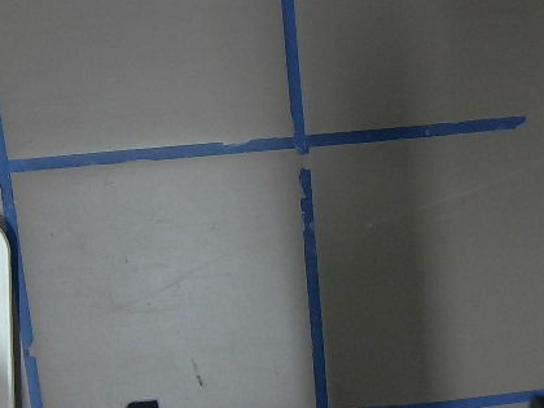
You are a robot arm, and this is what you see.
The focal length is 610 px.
The point at 100,83 sits 48 centimetres from the camera.
The estimated depth of the point at 124,172 from the camera is 50 centimetres.
The z-distance from the camera to the point at 148,277 is 51 centimetres.
The distance from the camera to the point at 249,45 is 48 centimetres.
Along the camera's viewing axis, the point at 13,277 is 51 centimetres out.
The point at 275,140 has a depth from the camera of 49 centimetres.
In camera coordinates, the point at 166,395 has a depth of 53 centimetres.
A string stretched from the point at 275,140 to the point at 13,277 would measure 24 centimetres.
